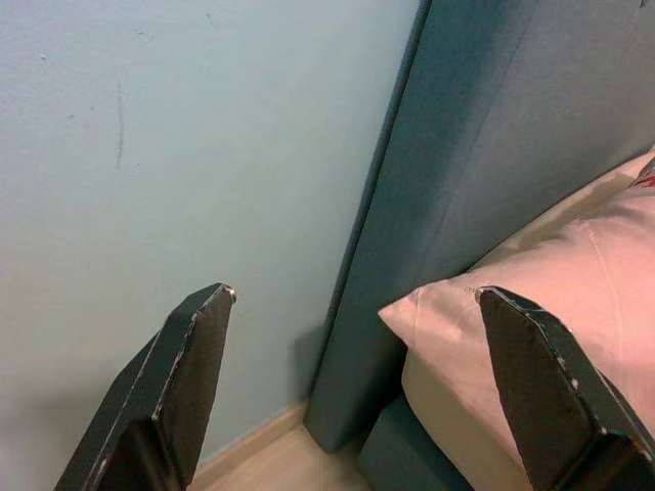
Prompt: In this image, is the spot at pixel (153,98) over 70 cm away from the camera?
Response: No.

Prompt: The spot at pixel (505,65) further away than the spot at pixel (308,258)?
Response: No.

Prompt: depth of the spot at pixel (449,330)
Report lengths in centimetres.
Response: 39.7

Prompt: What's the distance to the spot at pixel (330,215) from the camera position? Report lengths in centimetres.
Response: 46.6

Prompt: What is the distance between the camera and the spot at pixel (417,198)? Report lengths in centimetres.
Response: 40.9

